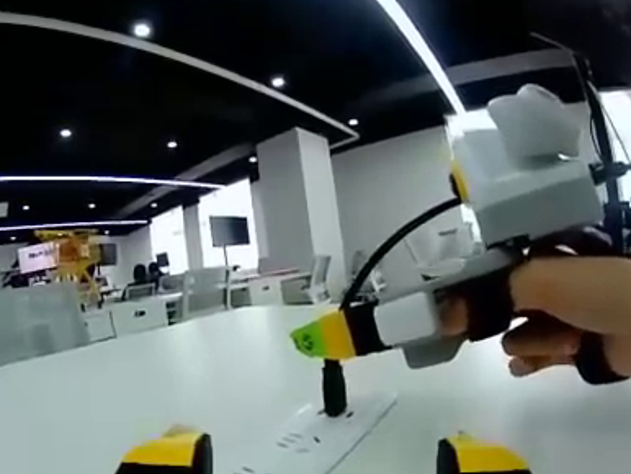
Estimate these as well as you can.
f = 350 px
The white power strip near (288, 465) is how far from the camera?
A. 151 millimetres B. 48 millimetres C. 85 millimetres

A

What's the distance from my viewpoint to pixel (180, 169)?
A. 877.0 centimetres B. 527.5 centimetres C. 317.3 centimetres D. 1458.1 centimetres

B

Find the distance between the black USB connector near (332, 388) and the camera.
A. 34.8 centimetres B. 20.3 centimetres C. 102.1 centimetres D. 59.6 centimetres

B

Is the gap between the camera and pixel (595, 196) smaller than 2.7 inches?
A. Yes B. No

B

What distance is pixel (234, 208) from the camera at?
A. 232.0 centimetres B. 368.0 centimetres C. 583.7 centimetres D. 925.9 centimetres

C

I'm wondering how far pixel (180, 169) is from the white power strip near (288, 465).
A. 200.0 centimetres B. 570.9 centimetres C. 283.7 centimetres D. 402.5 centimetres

B

